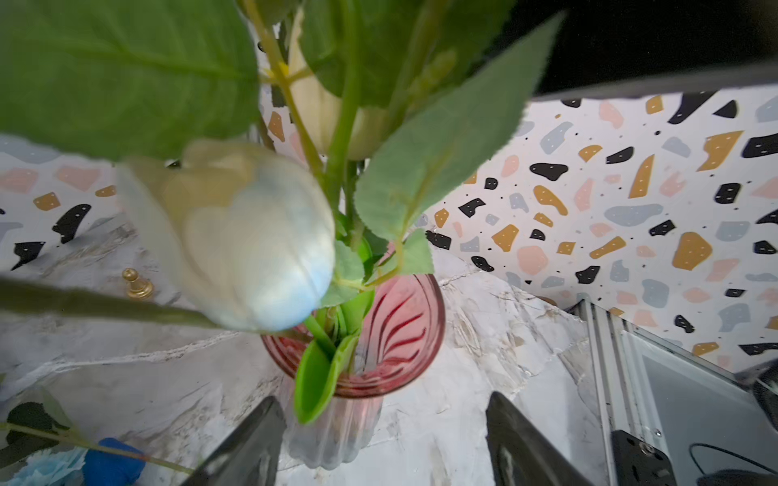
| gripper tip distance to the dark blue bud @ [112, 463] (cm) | 26.7 |
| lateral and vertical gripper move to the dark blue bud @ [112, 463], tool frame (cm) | left by 21.5, then down by 14.7 |
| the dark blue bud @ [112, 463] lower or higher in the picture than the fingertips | lower |
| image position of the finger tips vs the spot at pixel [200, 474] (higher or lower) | higher |
